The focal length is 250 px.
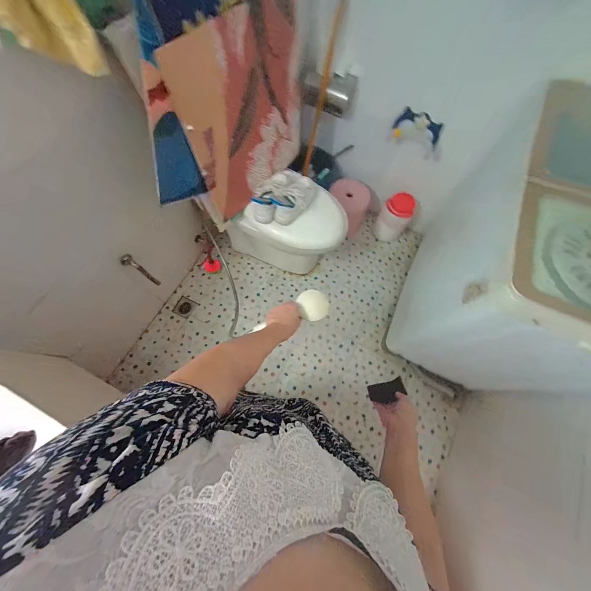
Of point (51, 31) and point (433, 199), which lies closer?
point (51, 31)

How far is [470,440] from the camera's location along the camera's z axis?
1174 millimetres

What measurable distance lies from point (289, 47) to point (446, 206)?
41.52 inches

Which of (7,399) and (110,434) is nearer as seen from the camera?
(110,434)

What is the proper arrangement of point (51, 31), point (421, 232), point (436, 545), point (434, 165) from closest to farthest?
point (51, 31) < point (436, 545) < point (434, 165) < point (421, 232)

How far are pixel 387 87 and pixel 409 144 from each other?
0.276m

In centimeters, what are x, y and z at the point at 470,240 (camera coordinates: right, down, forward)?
(90.3, -28.2, 130.3)

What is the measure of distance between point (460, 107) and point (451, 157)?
0.668 ft

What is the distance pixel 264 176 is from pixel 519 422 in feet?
4.727

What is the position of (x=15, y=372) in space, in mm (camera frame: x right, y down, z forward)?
(-942, 260, 849)

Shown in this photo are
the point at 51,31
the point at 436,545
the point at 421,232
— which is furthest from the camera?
the point at 421,232

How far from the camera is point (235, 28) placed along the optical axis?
64.1cm

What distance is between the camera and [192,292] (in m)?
1.476

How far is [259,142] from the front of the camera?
92.3 cm

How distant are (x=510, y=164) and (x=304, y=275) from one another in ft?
3.549

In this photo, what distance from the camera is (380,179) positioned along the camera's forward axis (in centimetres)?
139.2

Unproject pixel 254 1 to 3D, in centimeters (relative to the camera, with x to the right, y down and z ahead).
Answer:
(-10.4, -75.3, 64.7)

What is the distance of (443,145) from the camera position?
1272mm

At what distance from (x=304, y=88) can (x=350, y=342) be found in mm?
1194

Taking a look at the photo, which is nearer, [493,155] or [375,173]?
[493,155]

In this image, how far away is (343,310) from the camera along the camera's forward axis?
1458mm

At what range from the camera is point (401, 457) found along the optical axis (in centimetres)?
124.1

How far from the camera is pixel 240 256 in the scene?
1564 mm
